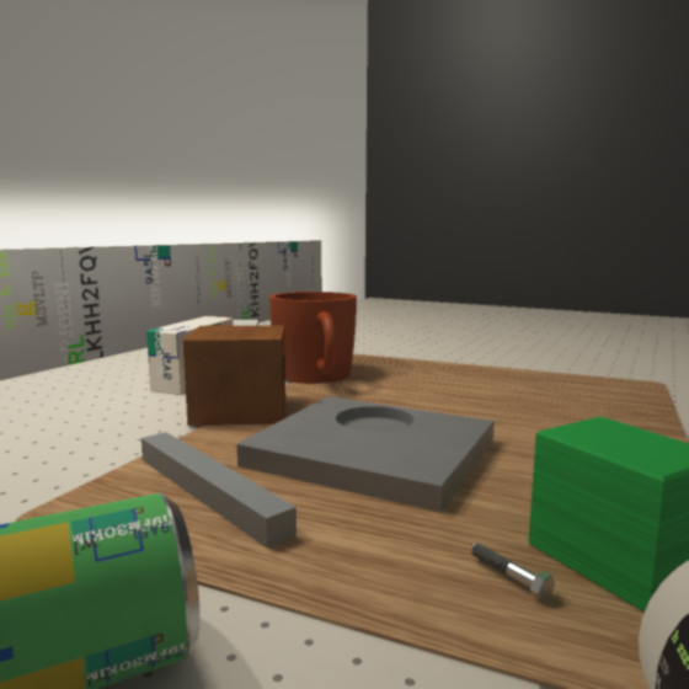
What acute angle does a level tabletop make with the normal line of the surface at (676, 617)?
26°.
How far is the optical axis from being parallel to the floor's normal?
79°.
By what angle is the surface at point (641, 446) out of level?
0°.
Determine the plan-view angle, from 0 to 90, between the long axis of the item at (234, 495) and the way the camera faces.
42°.
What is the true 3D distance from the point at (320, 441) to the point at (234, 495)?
0.081m.
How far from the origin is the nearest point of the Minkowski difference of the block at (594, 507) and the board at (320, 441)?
0.045m.
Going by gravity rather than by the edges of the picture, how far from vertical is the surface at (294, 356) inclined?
6°.
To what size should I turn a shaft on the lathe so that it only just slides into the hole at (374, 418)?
0.052m.
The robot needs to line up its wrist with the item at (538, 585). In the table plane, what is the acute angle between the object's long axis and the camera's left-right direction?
53°.
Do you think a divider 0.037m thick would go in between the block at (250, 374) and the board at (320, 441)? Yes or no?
No.
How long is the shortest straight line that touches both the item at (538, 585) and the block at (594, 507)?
0.019m.
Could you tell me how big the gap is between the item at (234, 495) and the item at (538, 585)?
0.078m.
